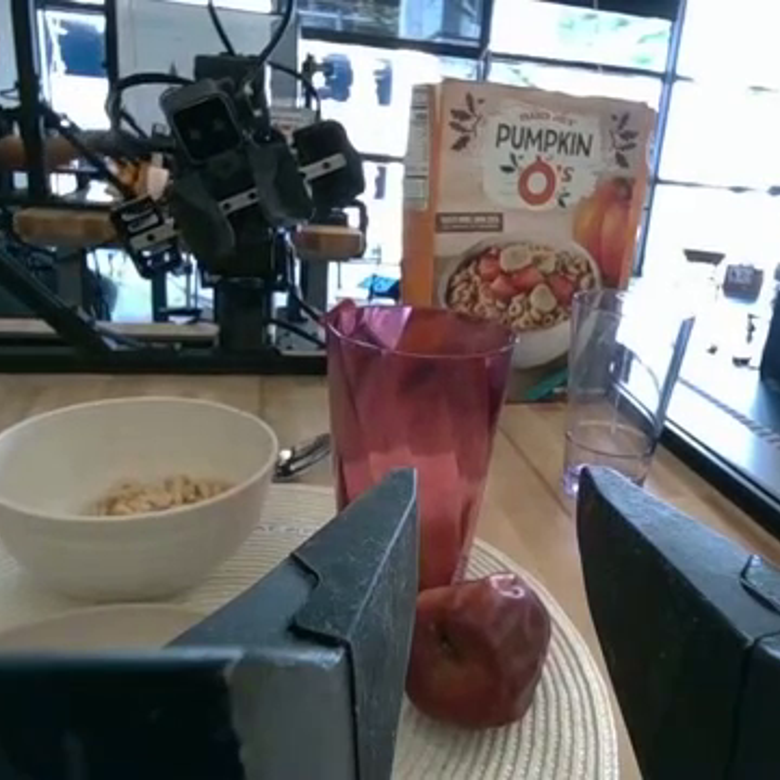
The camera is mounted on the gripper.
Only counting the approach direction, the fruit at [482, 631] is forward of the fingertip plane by 9.8 cm.
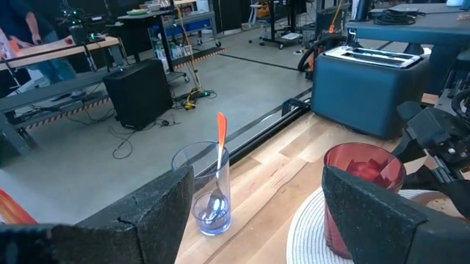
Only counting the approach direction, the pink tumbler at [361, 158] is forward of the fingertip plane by 19.7 cm.
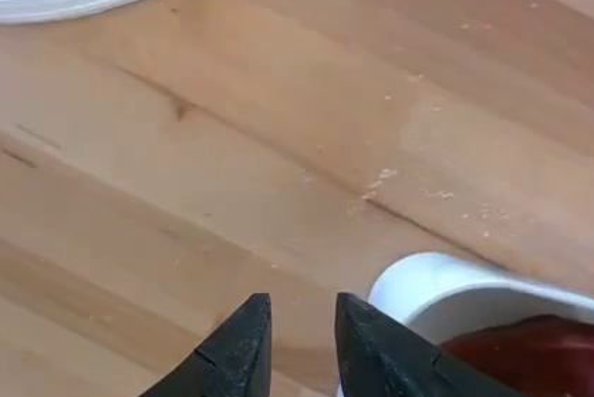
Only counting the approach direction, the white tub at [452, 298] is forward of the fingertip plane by 6.4 cm.
